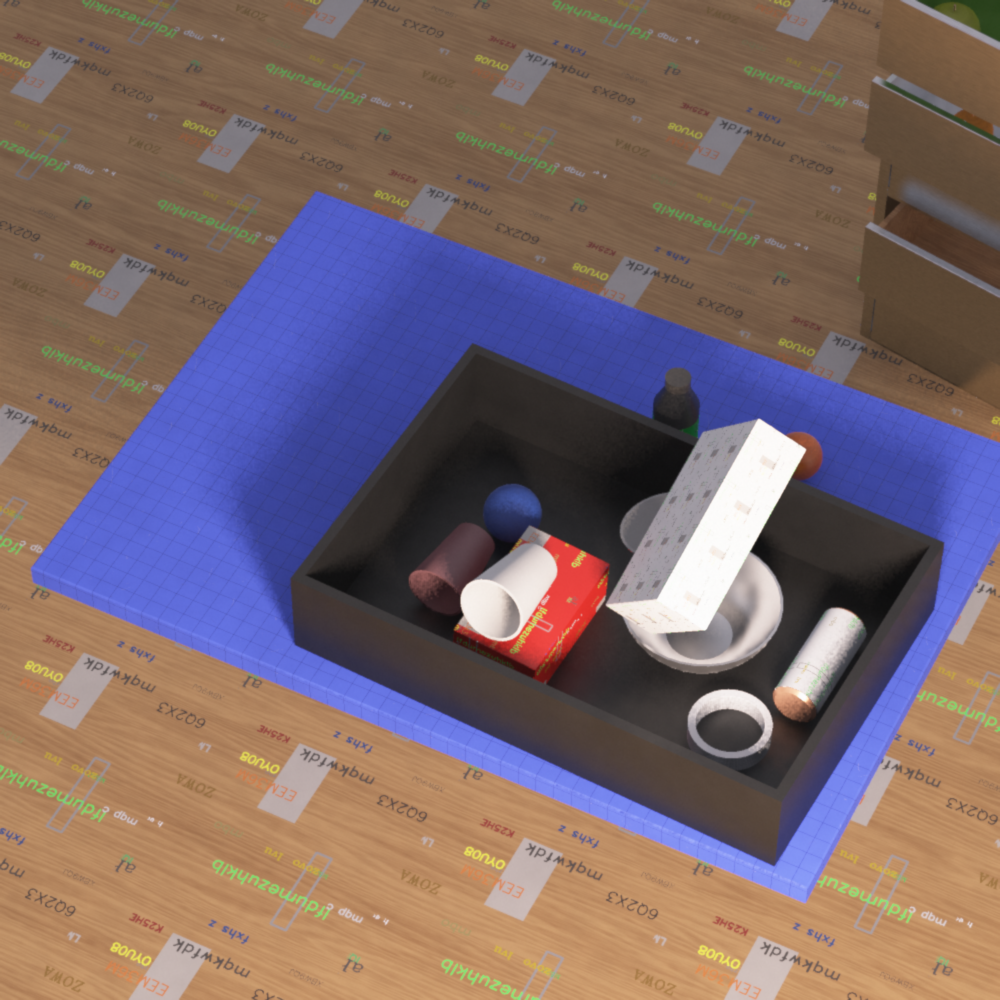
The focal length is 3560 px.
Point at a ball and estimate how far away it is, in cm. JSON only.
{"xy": [511, 512], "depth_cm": 402.6}
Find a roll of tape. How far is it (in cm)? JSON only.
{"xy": [735, 703], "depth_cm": 391.6}
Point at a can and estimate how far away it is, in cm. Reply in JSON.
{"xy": [819, 664], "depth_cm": 389.9}
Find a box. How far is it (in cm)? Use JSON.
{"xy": [705, 527], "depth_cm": 373.9}
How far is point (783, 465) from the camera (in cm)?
376.7
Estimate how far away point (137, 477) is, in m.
4.139
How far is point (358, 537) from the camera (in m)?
3.995
